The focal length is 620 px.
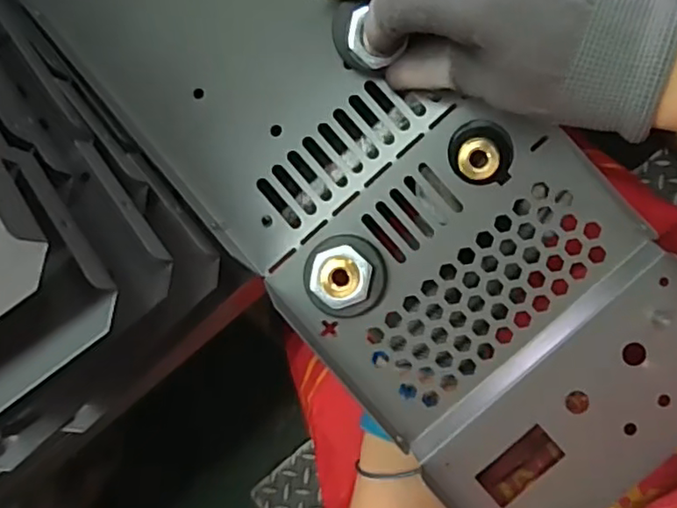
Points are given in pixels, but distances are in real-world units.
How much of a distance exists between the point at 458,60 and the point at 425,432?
17.3 centimetres

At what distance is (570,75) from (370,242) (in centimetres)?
12.0

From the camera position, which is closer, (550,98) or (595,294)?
(550,98)

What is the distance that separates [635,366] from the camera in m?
0.275

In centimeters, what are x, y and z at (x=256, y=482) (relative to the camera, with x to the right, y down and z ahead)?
(-14.0, 41.4, 118.5)

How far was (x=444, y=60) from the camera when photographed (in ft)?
0.841

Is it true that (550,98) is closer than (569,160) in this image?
Yes

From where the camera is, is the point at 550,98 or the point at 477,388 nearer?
the point at 550,98

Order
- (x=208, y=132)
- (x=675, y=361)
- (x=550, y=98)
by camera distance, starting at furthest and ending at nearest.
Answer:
(x=208, y=132), (x=675, y=361), (x=550, y=98)

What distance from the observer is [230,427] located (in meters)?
1.171

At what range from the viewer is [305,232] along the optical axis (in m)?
0.303

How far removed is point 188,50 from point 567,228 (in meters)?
0.206

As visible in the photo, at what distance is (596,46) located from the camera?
212 millimetres

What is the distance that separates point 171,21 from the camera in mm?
315

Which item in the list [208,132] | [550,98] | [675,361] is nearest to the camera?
[550,98]

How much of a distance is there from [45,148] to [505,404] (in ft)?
0.738

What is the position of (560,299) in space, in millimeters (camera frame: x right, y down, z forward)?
(106, 21, 283)

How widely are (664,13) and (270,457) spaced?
3.605 feet

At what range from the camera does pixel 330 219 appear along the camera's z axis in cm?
29.9

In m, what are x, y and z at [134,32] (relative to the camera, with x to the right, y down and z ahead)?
(-0.100, -0.112, 0.317)

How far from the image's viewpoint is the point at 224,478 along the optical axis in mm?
1187

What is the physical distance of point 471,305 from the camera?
0.291 metres
